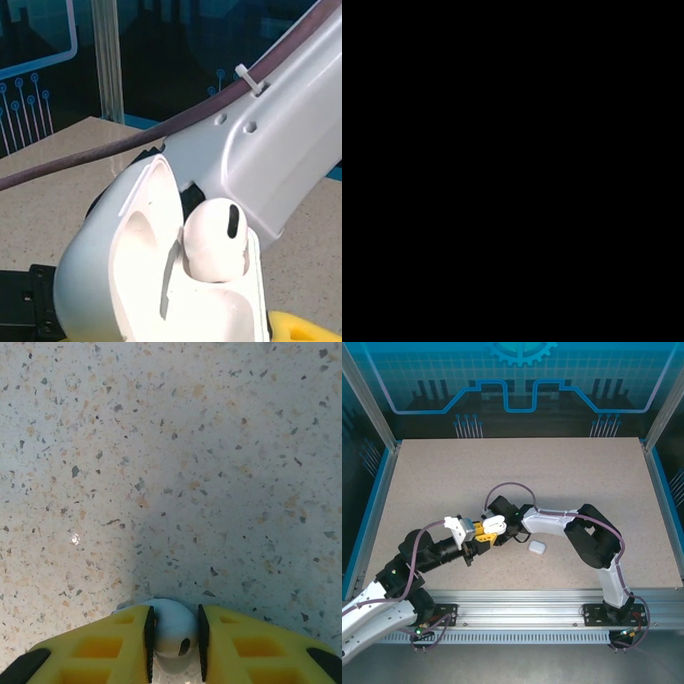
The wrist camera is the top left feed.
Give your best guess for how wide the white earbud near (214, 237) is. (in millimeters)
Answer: Somewhere near 14mm.
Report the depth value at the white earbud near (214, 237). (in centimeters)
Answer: About 9.0cm from the camera.
